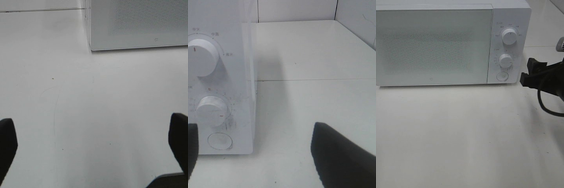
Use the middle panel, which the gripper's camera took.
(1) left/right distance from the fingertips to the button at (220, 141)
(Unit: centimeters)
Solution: 4.8 centimeters left
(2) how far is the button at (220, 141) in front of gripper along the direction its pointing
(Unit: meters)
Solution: 0.139 meters
